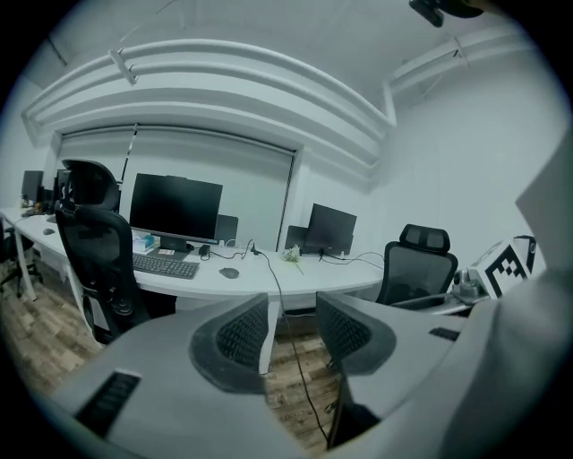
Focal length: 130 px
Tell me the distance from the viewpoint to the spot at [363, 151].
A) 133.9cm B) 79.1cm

A

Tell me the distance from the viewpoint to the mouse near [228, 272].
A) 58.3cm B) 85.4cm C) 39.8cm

A

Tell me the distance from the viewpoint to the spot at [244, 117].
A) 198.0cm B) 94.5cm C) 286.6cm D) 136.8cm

B

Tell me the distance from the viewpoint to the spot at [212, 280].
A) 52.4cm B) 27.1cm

A

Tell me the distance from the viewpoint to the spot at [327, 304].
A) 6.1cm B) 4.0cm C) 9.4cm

C

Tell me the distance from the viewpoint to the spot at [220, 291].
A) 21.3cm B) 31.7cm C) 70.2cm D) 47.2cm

D

